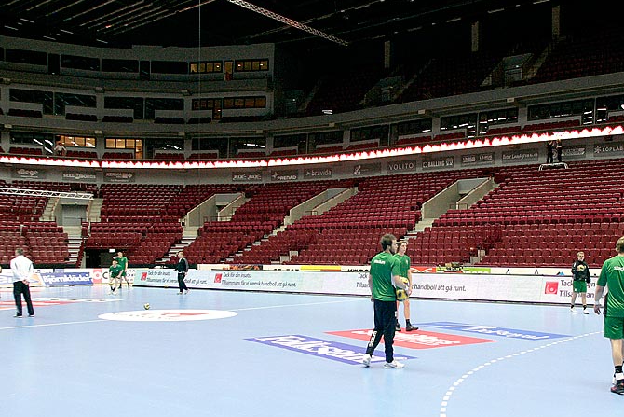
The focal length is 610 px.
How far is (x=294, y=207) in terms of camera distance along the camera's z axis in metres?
36.4

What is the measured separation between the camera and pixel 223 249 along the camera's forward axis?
34225 mm

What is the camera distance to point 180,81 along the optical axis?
1710 inches

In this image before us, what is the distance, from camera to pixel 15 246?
34.4 metres

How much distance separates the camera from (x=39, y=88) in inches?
1644

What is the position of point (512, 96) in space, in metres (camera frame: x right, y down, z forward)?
(10.21, -5.51, 30.39)

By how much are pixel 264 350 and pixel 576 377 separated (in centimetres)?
475

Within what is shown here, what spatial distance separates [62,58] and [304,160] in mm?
17269

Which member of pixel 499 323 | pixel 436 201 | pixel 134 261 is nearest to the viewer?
pixel 499 323

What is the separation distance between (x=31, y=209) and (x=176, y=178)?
968cm

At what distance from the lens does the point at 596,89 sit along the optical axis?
28167 mm

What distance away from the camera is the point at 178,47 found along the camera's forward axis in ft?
145

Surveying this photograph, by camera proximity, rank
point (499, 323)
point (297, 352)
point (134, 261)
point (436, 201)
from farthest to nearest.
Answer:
1. point (134, 261)
2. point (436, 201)
3. point (499, 323)
4. point (297, 352)

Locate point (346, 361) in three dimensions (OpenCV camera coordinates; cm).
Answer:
(53, 224, 861)

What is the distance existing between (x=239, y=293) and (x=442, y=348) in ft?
54.1

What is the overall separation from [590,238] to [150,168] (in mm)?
31782

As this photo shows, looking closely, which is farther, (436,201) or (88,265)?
(88,265)

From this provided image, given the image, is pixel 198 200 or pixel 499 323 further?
pixel 198 200

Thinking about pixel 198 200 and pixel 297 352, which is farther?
pixel 198 200

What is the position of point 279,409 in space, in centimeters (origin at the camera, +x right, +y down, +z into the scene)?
(-30, 198, 582)

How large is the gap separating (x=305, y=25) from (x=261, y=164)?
12128mm

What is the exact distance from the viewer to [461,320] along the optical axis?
14.0 meters

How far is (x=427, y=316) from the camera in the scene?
15034 mm
